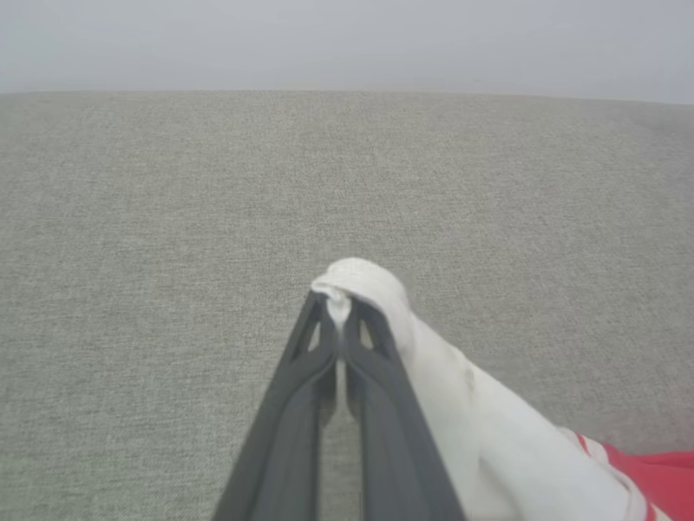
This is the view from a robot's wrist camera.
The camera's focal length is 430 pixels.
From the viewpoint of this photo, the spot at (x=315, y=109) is 0.348 meters away.
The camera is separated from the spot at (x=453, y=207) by 0.263 meters.
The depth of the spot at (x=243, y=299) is 0.206 meters.
